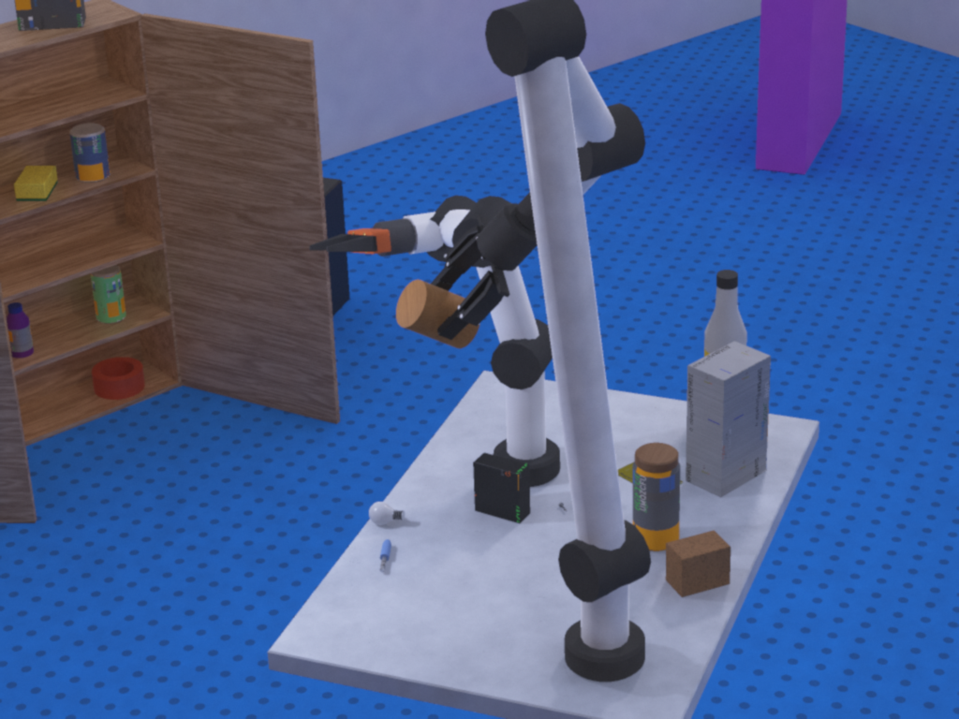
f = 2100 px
**Question:** closer to camera: the surface at (385, 550) or the surface at (525, 53)? Answer in a sentence.
**Answer:** I'd say the surface at (525, 53).

**Question:** closer to camera: the surface at (730, 475) or the surface at (633, 579)? Answer in a sentence.
**Answer:** I'd say the surface at (633, 579).

**Question:** closer to camera: the surface at (624, 602) or the surface at (709, 475)? Answer in a sentence.
**Answer:** I'd say the surface at (624, 602).

**Question:** Estimate the camera's range to the box at (698, 564). [metres] Tell me briefly.
**Answer:** Somewhere near 2.6m.

**Question:** What is the depth value of the surface at (381, 518)? [metres] Answer in a sentence.
**Answer:** That's 2.8m.

**Question:** Need depth of the cylinder at (431, 312) from the camera. [metres] Answer in a sentence.
**Answer:** The cylinder at (431, 312) sits about 2.6m away.

